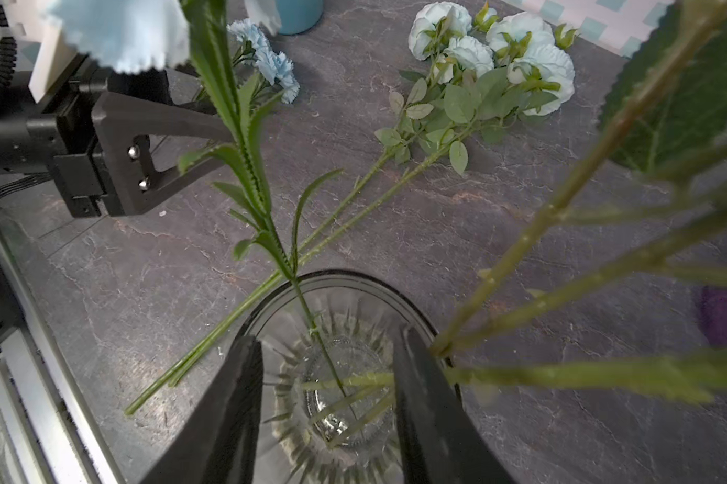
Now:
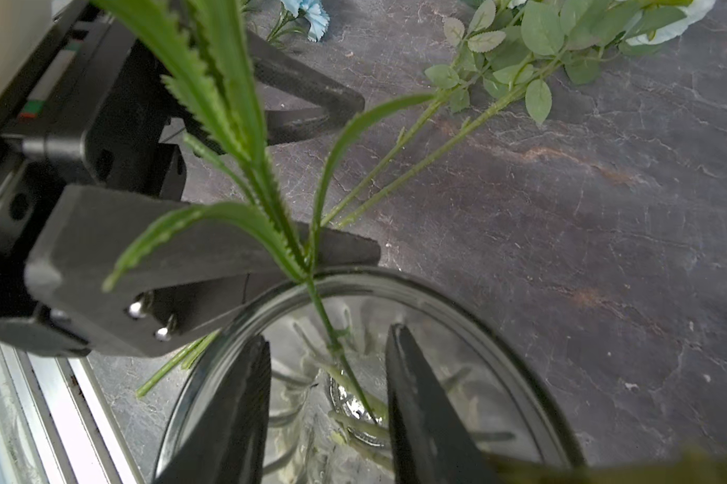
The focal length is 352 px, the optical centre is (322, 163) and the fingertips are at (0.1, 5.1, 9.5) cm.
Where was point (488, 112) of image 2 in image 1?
[423, 164]
